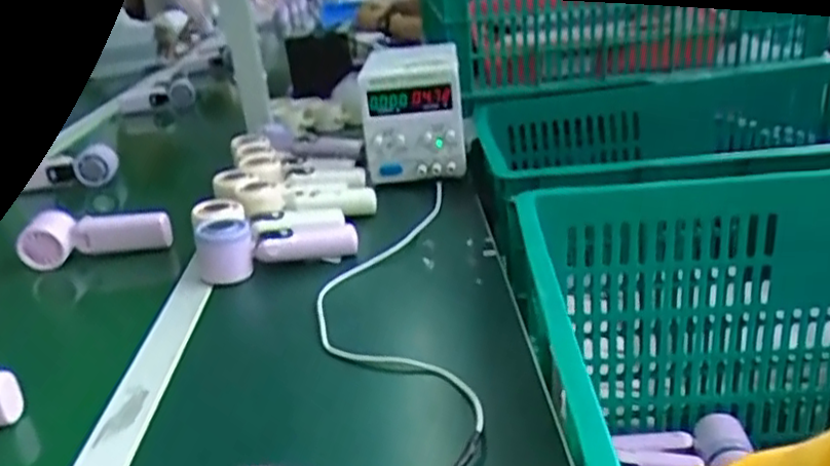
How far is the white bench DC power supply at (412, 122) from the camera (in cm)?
100.9
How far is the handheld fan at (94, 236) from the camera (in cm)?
84.8
